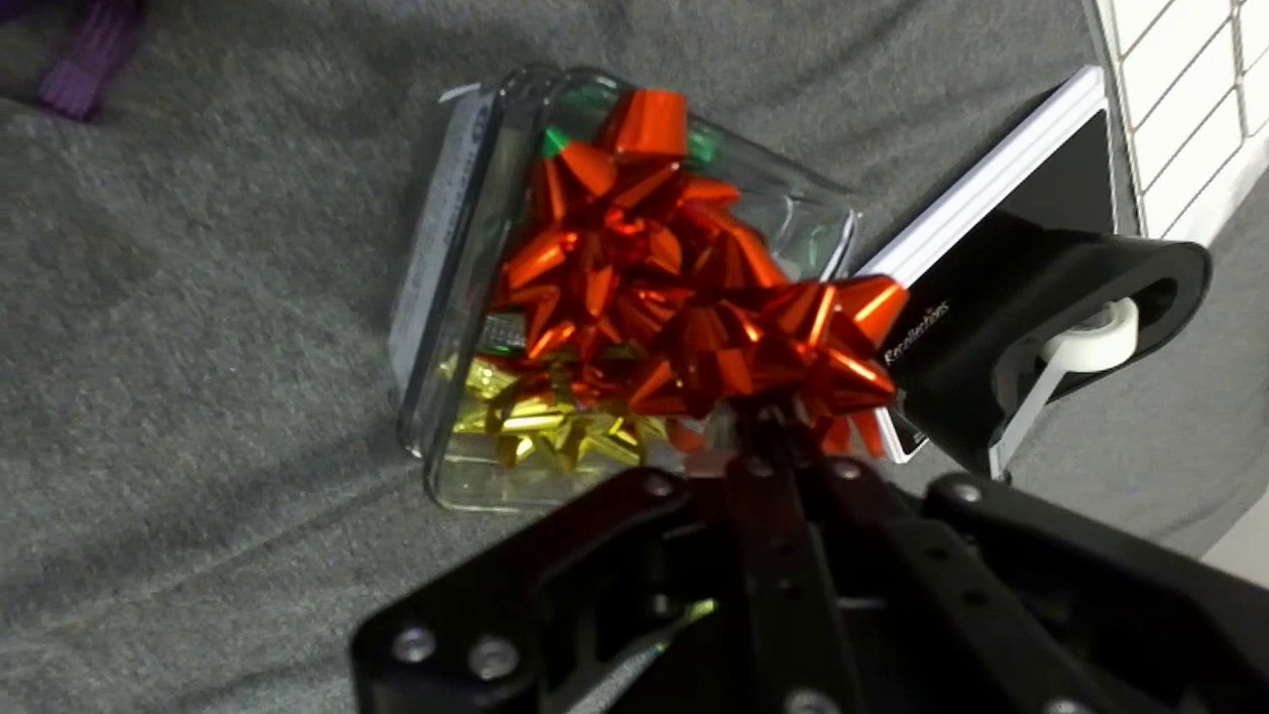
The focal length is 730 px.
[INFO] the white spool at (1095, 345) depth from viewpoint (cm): 35
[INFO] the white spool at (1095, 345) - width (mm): 26
